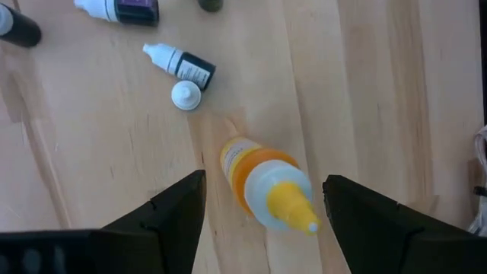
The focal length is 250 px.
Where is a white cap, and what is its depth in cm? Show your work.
Pixel: (186, 92)
Endpoints: (171, 95), (201, 95)
Apparent span = 201 − 171 = 30 px
Physical span ≈ 1.7 cm
Depth = focal length × physical span / apparent span = 250 × 1.7 / 30 = 14.2 cm
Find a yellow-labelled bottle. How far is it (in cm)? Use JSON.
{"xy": [268, 180], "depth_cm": 10.0}
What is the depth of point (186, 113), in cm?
18.0
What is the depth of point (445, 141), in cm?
23.1
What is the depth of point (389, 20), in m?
0.206
